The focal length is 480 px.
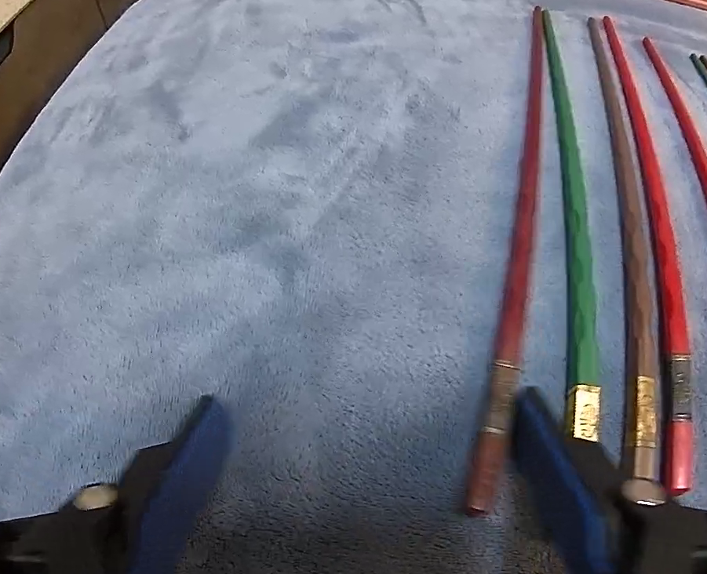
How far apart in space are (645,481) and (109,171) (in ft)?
0.628

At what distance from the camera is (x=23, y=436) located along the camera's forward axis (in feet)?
0.379

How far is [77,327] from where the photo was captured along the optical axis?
133 millimetres

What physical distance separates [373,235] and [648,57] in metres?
0.182

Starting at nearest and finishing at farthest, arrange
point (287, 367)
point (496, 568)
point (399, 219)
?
point (496, 568) → point (287, 367) → point (399, 219)

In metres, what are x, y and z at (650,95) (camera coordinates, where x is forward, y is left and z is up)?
(0.177, -0.135, 0.086)

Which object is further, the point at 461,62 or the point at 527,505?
the point at 461,62

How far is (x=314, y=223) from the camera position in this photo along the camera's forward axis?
14.7 cm

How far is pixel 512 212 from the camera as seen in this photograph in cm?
14.6

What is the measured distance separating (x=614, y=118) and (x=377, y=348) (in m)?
0.133

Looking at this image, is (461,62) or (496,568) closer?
(496,568)

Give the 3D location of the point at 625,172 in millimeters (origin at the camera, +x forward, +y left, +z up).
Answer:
(149, -96, 40)

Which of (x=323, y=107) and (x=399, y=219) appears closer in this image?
(x=399, y=219)

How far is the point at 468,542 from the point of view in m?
0.100

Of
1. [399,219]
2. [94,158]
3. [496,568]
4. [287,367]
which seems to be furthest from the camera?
[94,158]

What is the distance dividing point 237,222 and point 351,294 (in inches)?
1.77

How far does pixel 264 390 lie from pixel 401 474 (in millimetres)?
41

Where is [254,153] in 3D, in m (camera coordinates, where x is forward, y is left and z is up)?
(0.164, 0.035, 0.047)

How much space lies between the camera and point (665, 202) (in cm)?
14.2

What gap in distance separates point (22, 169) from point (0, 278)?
0.058 metres

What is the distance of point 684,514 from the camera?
0.201 ft

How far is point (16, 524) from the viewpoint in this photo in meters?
0.065

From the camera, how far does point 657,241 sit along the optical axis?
13.5cm
